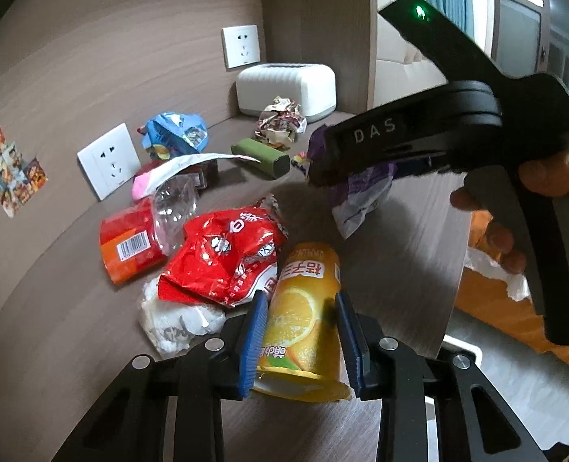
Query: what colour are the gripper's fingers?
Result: black
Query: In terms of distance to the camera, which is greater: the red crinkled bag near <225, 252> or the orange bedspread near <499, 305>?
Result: The orange bedspread.
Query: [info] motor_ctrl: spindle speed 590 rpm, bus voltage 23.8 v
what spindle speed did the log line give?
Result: 590 rpm
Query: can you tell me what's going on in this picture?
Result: a black gripper is reaching around a yellow-orange item on a table scattered with crumpled wrappers and other bits, while someone's hand holds a black tool on the right.
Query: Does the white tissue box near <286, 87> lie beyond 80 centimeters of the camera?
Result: No.
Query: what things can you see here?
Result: a black gripper, a yellow-orange item, crumpled wrappers, a red cylinder with a barcode, a green object, white wall plates, a white rounded box and a hand holding a black tool.
